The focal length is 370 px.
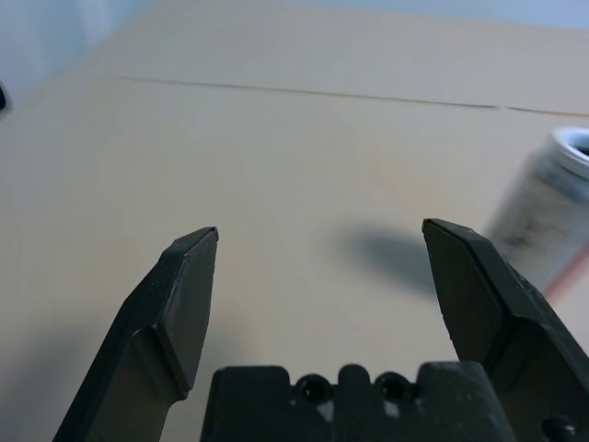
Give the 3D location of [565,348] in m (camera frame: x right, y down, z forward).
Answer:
(0.053, 0.025, 0.072)

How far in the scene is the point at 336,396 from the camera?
0.198ft

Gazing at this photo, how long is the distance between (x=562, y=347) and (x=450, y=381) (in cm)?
2.9

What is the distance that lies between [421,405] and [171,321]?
0.056 m

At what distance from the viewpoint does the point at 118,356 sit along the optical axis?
7.3 centimetres

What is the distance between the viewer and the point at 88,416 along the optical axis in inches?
2.48

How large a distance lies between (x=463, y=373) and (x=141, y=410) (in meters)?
0.066

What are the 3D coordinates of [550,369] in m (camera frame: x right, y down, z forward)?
(0.051, 0.030, 0.073)

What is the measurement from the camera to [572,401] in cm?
6.7

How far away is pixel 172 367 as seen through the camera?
87mm

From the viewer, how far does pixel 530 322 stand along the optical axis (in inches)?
3.08

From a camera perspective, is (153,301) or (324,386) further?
(153,301)

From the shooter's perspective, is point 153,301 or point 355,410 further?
point 153,301

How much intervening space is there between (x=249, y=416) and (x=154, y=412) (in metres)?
0.039

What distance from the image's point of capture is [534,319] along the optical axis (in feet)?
0.257

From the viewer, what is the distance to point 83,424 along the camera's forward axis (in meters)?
0.062

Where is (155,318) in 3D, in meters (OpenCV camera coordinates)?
(-0.031, 0.021, 0.081)

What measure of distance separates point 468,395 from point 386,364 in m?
0.136

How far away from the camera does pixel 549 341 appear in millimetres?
74
